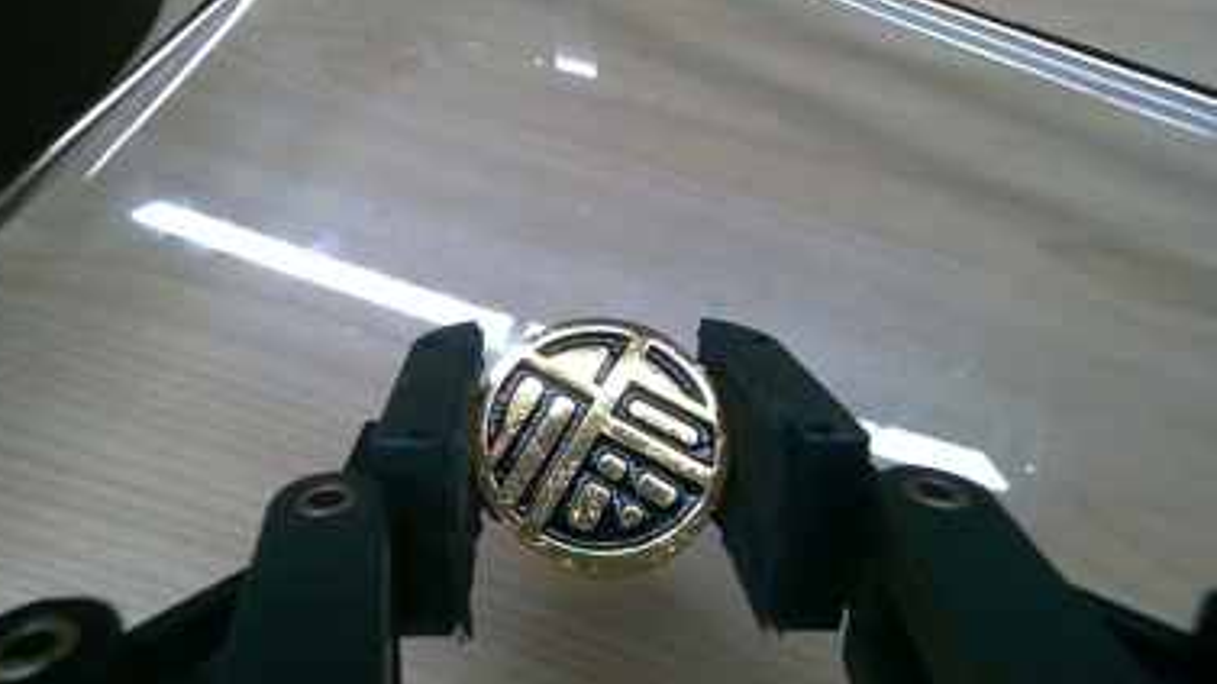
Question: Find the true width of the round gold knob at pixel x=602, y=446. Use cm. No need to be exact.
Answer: around 3 centimeters

